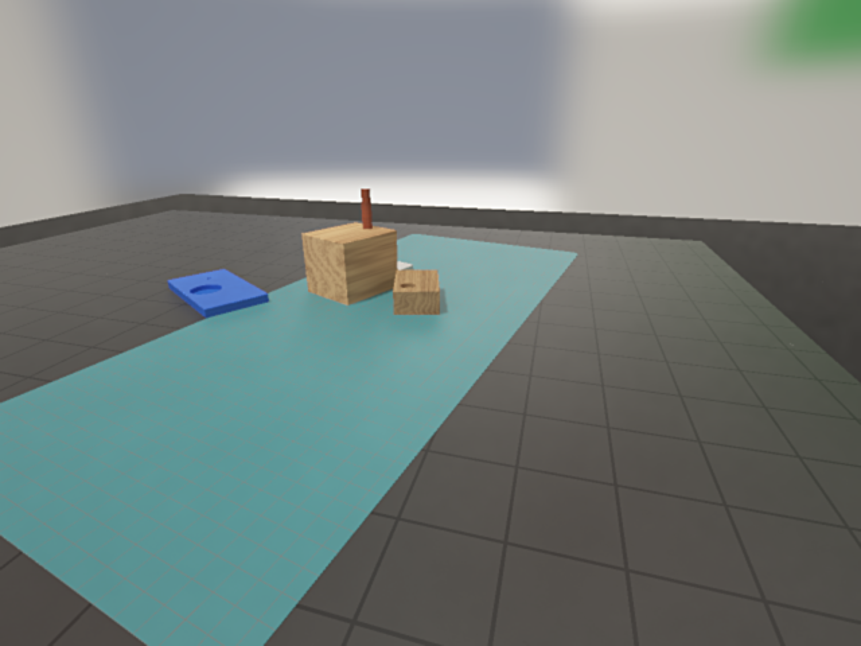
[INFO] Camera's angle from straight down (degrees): 66
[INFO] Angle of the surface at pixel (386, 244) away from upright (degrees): 0
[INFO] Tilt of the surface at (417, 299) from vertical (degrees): 0
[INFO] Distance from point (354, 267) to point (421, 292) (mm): 76
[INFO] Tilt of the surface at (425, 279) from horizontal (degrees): 0
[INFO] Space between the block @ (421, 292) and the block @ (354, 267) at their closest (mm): 8
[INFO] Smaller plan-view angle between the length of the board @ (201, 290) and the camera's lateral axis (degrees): 47
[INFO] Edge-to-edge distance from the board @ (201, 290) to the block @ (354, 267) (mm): 44
